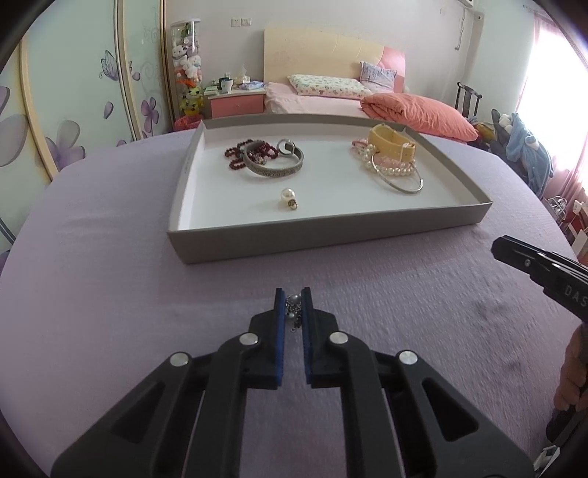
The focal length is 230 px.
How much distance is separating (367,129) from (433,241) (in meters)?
0.214

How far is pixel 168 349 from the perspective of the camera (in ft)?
0.365

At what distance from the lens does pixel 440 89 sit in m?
1.939

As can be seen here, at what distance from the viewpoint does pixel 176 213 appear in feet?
0.480

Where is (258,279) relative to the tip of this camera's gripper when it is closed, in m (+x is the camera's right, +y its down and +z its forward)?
(-0.023, -0.008, 0.019)

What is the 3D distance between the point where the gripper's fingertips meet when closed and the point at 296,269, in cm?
3.0

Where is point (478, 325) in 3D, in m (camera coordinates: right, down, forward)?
(0.153, 0.070, 0.129)

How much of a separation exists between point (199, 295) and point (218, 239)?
0.132 feet

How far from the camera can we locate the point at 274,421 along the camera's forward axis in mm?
92

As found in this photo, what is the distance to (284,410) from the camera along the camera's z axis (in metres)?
0.097

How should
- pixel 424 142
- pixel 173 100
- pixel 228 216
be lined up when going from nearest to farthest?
pixel 228 216 → pixel 424 142 → pixel 173 100

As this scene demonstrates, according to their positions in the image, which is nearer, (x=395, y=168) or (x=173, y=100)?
(x=395, y=168)

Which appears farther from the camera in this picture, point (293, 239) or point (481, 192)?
point (481, 192)

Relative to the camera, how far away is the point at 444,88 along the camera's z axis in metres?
1.922

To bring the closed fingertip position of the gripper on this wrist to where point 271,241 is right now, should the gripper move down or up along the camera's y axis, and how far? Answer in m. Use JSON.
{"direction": "up", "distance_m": 0.034}

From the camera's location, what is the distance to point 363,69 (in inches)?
63.51

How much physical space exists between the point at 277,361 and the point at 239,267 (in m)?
0.096

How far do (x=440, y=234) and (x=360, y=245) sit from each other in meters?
0.096

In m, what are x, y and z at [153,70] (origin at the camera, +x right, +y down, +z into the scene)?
(-1.061, -1.287, 1.090)

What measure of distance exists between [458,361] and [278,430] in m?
0.130

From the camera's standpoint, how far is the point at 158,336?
0.116 metres

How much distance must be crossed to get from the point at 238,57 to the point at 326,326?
7.214ft

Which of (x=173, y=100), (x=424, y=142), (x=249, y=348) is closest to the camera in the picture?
(x=249, y=348)

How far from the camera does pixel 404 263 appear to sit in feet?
0.546

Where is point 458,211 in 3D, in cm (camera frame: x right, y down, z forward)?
(15.9, -2.7, 17.5)

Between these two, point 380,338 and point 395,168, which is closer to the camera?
point 380,338

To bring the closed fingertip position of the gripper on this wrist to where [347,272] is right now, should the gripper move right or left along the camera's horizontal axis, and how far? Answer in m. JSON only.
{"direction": "right", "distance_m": 0.039}
